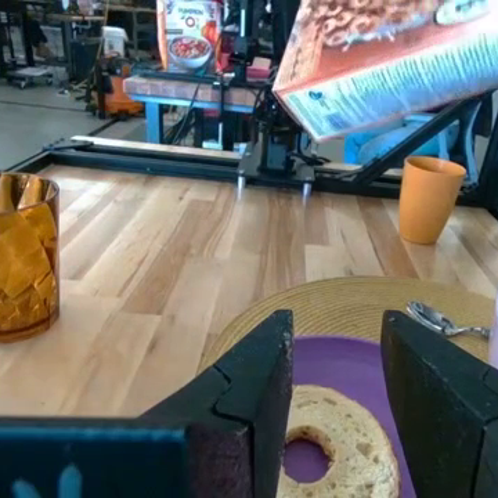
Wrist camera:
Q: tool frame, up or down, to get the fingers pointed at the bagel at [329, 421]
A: down
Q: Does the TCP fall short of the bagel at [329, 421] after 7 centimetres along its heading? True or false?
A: true
